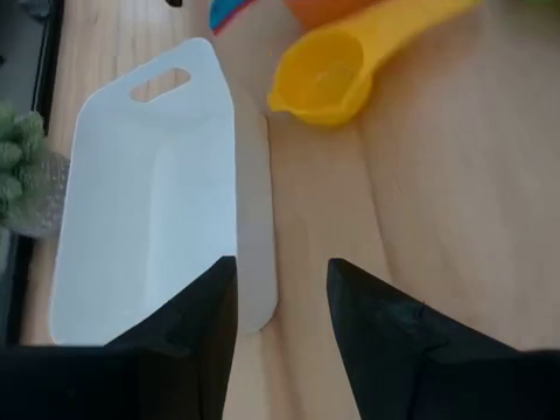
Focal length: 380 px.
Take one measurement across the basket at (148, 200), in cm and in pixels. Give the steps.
True size ≈ 15.4 cm
Edges: (66, 195), (271, 185)
Size in pixels = √((271 - 66)² + (195 - 185)²) = 205 px
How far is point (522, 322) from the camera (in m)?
0.180
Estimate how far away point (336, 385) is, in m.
0.214
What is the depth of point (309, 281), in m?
0.240
